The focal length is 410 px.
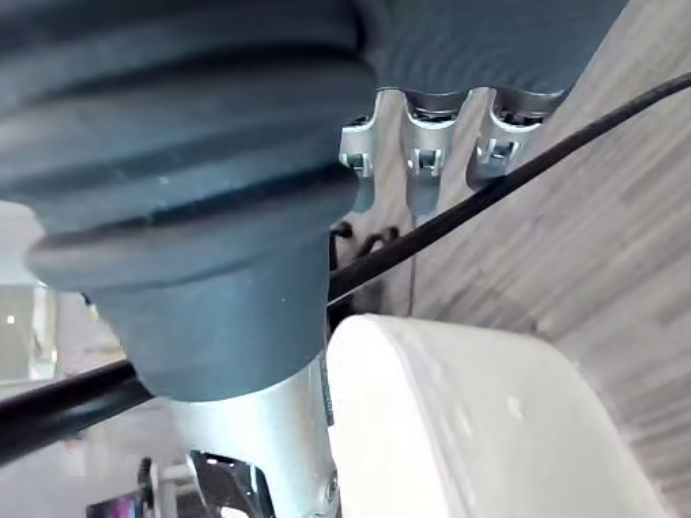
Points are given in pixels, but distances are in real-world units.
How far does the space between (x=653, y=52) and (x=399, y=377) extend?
0.628 meters

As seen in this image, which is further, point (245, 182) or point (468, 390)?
point (468, 390)

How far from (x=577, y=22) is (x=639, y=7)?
80.6cm

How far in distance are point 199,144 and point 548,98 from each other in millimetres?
104

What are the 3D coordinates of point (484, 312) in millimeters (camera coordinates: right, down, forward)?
(326, 124, 934)

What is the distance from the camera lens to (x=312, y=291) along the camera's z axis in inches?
2.10

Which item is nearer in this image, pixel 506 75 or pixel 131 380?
pixel 131 380

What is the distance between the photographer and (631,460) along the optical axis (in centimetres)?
61.4

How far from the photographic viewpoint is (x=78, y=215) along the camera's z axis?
4.2cm

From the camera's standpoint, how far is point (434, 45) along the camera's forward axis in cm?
7.3

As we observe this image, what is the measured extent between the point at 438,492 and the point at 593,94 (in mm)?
694

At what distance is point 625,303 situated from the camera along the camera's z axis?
653 mm

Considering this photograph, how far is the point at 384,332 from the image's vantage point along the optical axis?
594mm

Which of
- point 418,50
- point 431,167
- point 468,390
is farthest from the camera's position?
point 468,390

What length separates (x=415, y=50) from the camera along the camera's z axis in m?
0.074

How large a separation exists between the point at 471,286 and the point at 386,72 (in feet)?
3.123

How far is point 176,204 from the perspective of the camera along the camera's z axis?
0.139ft

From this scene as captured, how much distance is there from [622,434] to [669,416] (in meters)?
0.084

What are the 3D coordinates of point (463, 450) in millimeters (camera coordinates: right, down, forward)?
(149, 242, 491)

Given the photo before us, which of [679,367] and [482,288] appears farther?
[482,288]

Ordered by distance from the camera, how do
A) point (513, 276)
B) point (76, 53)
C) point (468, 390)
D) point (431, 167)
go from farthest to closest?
point (513, 276) > point (468, 390) > point (431, 167) > point (76, 53)

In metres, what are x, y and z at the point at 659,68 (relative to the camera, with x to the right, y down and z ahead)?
(0.475, -0.287, 0.629)

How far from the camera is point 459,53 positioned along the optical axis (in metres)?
0.077
